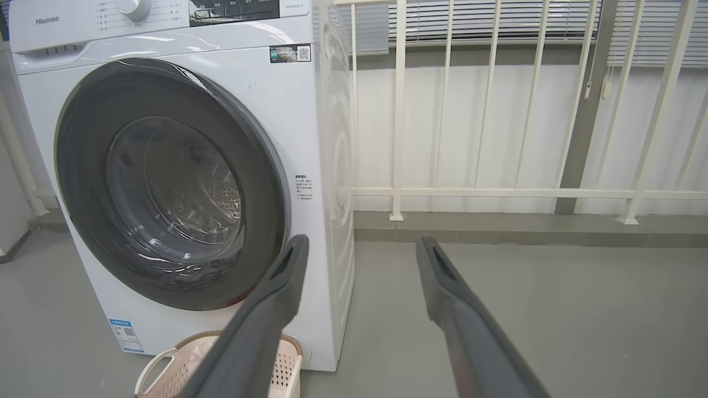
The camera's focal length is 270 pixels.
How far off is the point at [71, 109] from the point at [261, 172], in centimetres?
38
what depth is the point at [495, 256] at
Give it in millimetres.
1223
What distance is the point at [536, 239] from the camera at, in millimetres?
1297
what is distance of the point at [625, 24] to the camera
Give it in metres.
1.07
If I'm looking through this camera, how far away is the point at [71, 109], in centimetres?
47
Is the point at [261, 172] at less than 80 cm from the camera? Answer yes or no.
Yes
